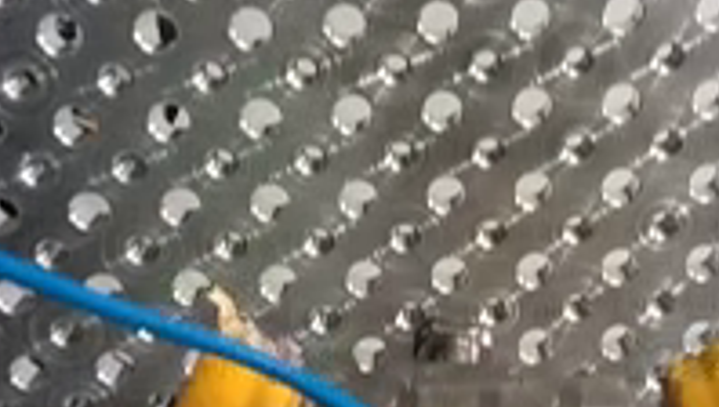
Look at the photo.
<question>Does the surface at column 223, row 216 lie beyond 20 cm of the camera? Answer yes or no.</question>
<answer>Yes</answer>
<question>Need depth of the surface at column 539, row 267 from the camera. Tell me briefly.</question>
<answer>About 25.4 cm.</answer>
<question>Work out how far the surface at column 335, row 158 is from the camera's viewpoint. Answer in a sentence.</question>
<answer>The surface at column 335, row 158 sits about 24.6 cm away.</answer>
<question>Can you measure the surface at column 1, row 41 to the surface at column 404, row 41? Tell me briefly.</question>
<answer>8.5 cm or so.</answer>
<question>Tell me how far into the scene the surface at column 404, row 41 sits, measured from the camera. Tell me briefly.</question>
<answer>23.7 cm, roughly.</answer>
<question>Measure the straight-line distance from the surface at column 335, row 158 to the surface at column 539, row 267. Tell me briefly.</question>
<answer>Close to 5.4 cm.</answer>
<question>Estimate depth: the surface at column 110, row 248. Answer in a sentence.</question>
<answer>I'd say 25.7 cm.</answer>
